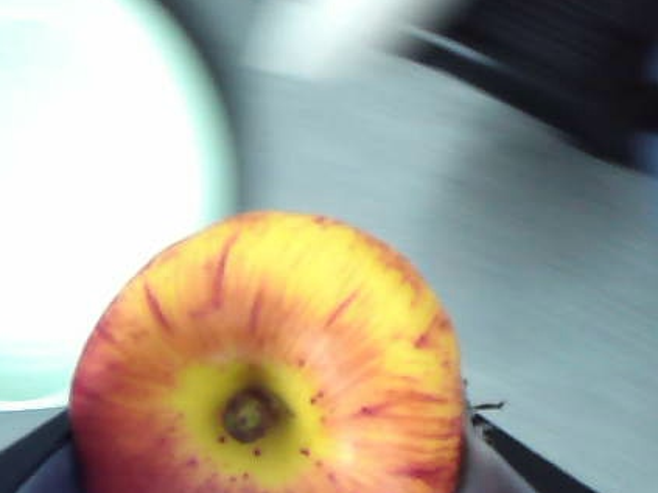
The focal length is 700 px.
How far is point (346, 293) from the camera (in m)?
0.109
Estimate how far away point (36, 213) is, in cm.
31.7
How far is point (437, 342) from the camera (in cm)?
11.1
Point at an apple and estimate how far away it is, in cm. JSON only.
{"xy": [266, 406], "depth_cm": 11.1}
